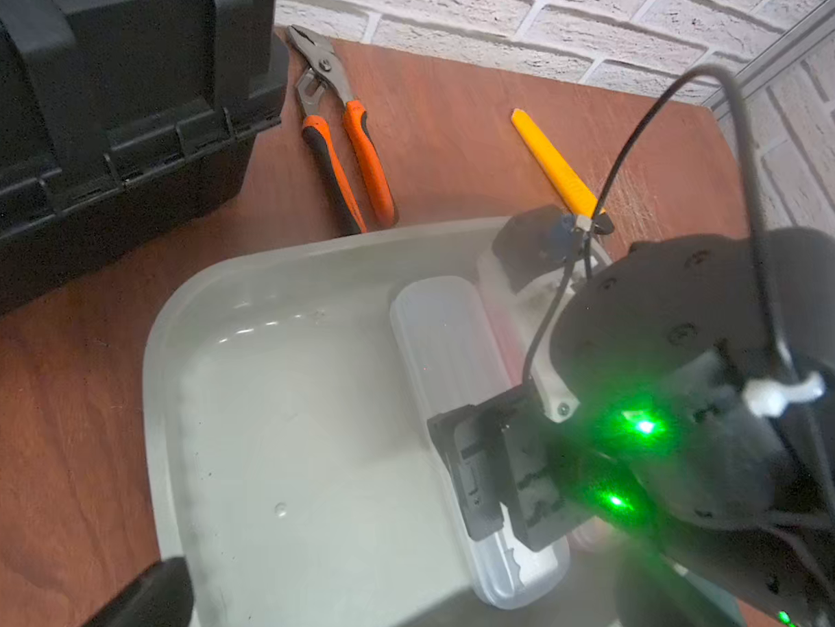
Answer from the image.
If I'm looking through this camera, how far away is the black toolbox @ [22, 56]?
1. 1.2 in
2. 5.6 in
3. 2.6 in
2.
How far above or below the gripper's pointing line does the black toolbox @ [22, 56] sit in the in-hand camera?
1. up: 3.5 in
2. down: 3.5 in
1.
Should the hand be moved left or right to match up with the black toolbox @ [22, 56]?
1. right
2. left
2.
